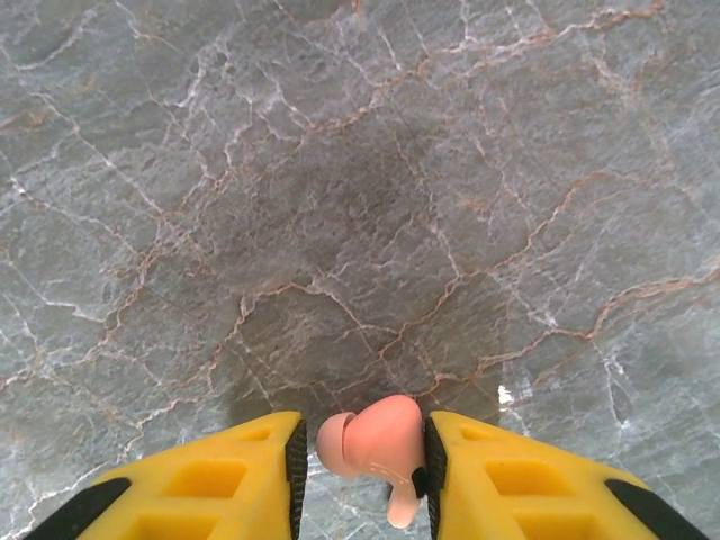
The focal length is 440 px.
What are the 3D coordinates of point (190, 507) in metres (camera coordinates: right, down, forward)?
(-0.023, 0.032, 0.057)

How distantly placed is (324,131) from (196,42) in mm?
29

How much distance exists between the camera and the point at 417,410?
3.64 inches

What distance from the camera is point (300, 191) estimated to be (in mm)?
87

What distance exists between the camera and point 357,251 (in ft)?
0.293

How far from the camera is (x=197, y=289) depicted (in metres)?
0.091

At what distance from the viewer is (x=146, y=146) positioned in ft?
0.279

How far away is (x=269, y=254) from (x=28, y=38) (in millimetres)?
59

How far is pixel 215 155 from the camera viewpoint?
85 millimetres

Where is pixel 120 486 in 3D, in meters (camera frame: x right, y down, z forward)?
(-0.034, 0.031, 0.061)

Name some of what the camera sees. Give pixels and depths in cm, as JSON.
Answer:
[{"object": "salmon pink earbud", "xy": [377, 438], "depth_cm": 8.7}]

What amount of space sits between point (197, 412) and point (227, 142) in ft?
0.191

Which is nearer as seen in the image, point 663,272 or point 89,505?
point 89,505

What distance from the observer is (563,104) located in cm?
8.4

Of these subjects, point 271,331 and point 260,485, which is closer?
point 260,485

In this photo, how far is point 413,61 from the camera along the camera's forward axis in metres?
0.082
